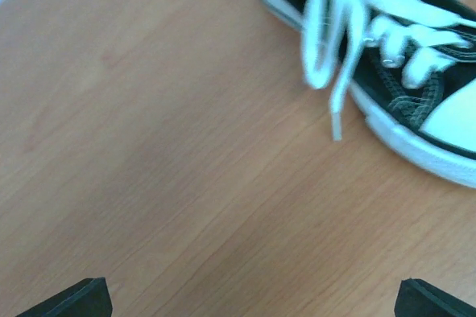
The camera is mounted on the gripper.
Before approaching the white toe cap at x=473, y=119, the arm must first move 109 millimeters to the right and 36 millimeters up.
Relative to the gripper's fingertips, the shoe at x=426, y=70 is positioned 90 millimeters to the right, 57 millimeters up and 101 millimeters forward.
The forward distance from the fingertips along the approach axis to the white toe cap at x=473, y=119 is 82 millimeters.
